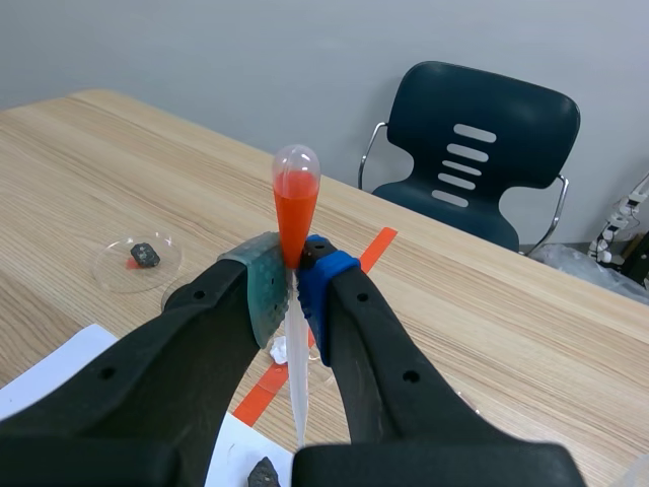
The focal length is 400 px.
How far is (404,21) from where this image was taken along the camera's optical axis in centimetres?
95.6

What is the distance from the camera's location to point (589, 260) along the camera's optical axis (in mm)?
1533

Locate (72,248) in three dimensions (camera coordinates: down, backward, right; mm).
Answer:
(7, -443, -292)

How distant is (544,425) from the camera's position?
1.147 feet

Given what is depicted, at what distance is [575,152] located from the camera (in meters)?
1.327

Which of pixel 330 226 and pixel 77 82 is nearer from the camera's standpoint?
pixel 330 226

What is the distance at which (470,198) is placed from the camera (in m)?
1.141

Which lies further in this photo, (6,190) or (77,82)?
(77,82)

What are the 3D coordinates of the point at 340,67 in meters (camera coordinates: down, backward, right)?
(-0.455, -1.033, 0.024)

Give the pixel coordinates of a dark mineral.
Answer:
[267,475]

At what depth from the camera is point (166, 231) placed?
19.11 inches

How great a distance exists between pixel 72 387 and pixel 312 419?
30.4 centimetres

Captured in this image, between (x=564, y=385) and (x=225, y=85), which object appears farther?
(x=225, y=85)

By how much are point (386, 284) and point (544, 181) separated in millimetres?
722

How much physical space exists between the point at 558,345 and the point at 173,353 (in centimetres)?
45.8

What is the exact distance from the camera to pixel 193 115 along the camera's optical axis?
3.630 feet

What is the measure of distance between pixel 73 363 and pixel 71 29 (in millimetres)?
918

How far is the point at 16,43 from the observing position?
930mm
